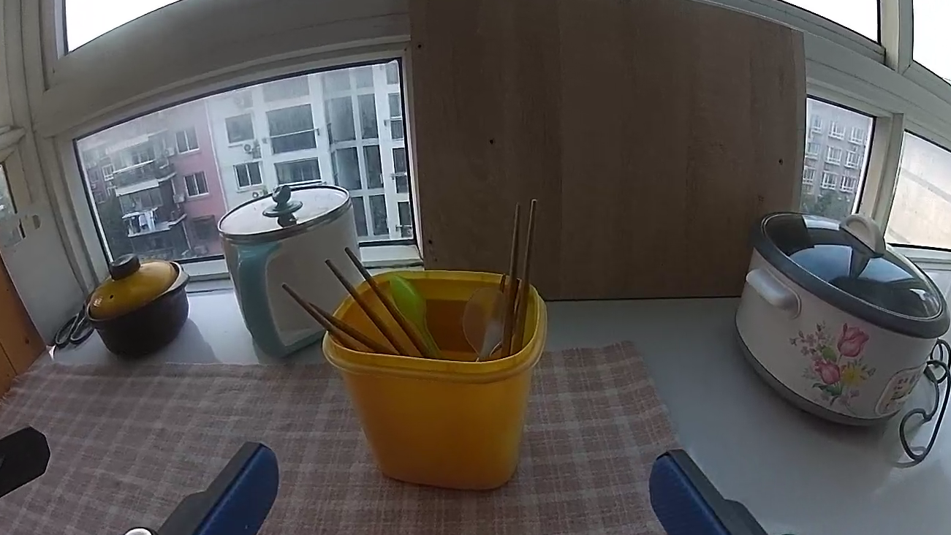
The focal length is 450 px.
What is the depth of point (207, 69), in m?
0.480
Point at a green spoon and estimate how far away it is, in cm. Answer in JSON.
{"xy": [406, 297], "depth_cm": 35.6}
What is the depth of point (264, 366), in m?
0.491
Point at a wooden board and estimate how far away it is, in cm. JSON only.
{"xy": [649, 119], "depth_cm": 48.5}
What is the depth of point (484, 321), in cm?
34.9
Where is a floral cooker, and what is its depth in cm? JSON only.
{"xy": [840, 320], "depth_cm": 29.8}
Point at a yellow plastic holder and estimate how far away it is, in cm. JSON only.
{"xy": [442, 422], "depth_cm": 29.2}
